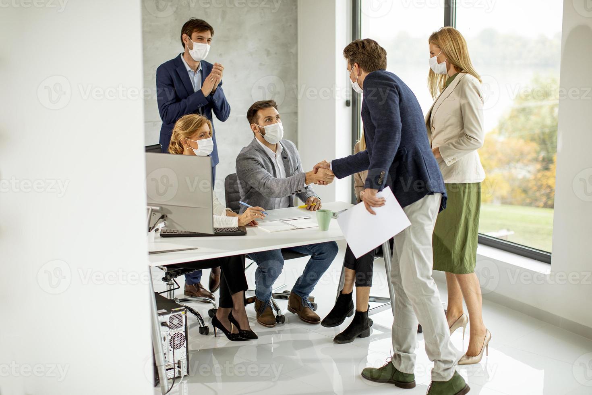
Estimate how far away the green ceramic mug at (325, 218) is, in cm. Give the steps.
Edges: (324, 209), (324, 230)
Actual span ≈ 10.9 cm
Apparent span = 230 - 209 = 21 px
Focal length ≈ 540 px
Depth = focal length × actual span / apparent span = 540 × 10.9 / 21 = 280.3 cm
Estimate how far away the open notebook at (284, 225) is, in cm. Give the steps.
Edges: (259, 228), (316, 221)
Actual span ≈ 29.9 cm
Apparent span = √((316 - 259)² + (228 - 221)²) = 57 px
Depth = focal length × actual span / apparent span = 540 × 29.9 / 57 = 283.3 cm
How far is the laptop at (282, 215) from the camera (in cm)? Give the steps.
Edges: (257, 220), (313, 212)
Actual span ≈ 31.8 cm
Apparent span = √((313 - 257)² + (220 - 212)²) = 57 px
Depth = focal length × actual span / apparent span = 540 × 31.8 / 57 = 301.3 cm
